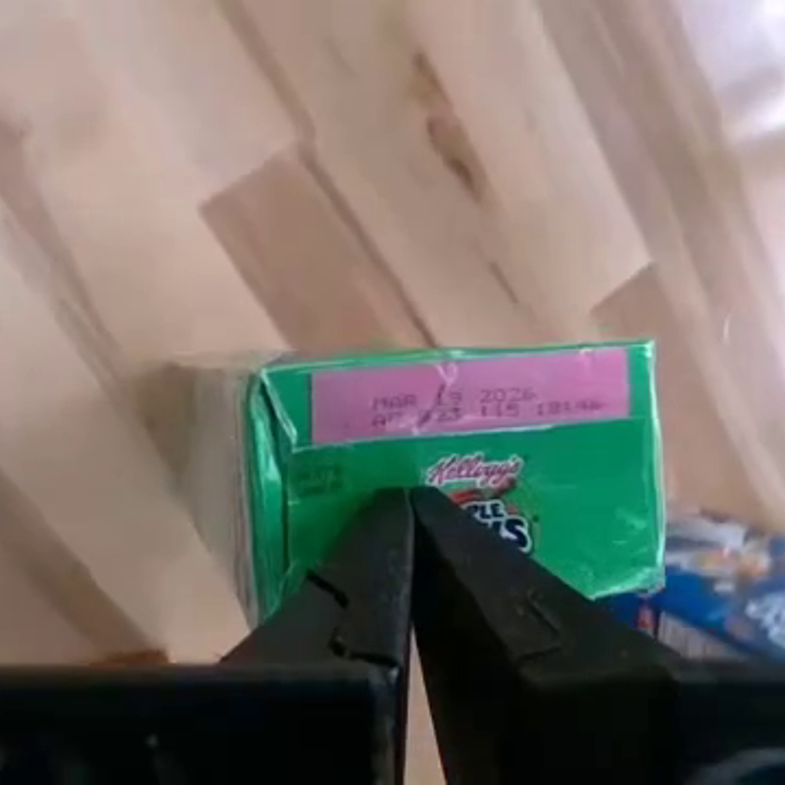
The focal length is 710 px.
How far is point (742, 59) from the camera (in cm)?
26.4
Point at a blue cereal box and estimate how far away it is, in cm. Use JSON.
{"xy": [773, 600], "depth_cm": 18.4}
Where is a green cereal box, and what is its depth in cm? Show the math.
Location: (515, 426)
Edges: (246, 490), (659, 464)
Apparent span = √((659 − 246)² + (490 − 464)²) = 414 px
Actual span ≈ 6.9 cm
Distance from the camera = focal length × actual span / apparent span = 710 × 6.9 / 414 = 11.8 cm
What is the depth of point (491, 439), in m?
0.112
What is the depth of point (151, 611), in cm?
21.8
